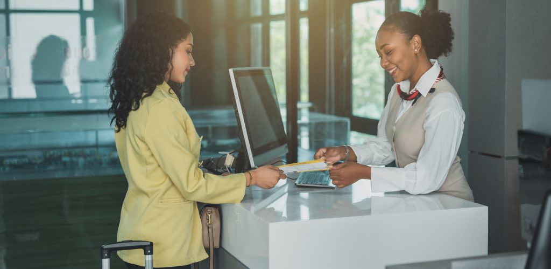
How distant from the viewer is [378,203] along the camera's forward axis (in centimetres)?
235

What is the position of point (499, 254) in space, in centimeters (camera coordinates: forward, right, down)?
(143, 52, 28)

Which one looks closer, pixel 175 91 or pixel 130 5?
pixel 175 91

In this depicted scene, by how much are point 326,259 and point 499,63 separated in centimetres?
205

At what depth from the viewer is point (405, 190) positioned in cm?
254

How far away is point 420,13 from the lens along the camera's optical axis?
264cm

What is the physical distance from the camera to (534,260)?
1.18m

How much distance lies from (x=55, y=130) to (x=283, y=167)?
7.41 ft

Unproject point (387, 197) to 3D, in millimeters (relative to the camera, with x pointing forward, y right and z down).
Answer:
(2461, 447, 252)

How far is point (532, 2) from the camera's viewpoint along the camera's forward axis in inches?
140

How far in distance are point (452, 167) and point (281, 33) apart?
8.97 ft

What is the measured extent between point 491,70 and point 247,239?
2147 mm

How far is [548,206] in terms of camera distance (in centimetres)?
118

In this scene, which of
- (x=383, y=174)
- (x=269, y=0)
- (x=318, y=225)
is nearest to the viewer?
(x=318, y=225)

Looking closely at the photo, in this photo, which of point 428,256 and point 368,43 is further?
point 368,43

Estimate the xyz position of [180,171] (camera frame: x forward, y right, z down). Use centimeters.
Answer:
(208, -32, 13)

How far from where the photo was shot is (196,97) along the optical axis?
4.66 metres

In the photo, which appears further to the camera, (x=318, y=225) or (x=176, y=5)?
(x=176, y=5)

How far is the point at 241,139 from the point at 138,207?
77 centimetres

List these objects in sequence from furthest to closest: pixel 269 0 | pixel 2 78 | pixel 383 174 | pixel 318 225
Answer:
pixel 269 0, pixel 2 78, pixel 383 174, pixel 318 225

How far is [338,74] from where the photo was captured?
16.9ft

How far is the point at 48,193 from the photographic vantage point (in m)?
4.21

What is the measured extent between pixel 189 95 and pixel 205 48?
393 millimetres
